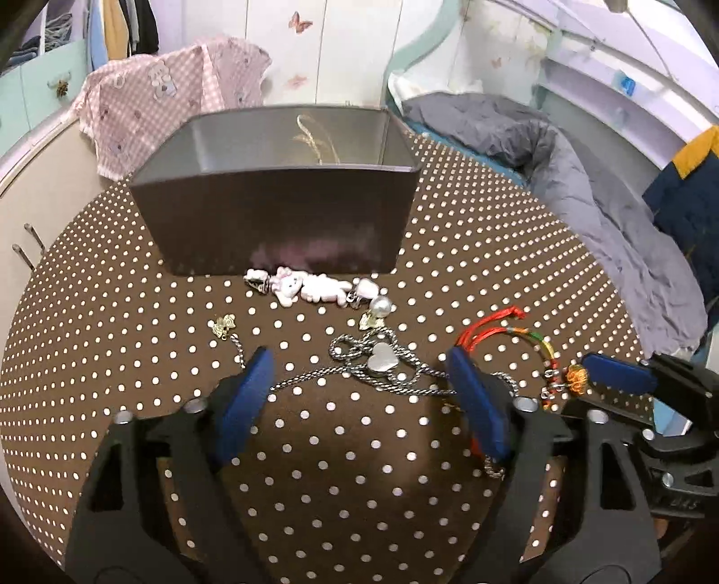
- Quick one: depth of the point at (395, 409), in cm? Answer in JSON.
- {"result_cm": 11.0}
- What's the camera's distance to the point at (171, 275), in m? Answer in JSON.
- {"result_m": 0.141}
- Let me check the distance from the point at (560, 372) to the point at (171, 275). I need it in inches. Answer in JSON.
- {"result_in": 9.4}
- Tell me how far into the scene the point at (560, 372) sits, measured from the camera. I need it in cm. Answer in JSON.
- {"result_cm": 12.5}
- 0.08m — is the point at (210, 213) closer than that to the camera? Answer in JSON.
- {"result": false}
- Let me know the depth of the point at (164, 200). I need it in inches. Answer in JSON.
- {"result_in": 4.0}
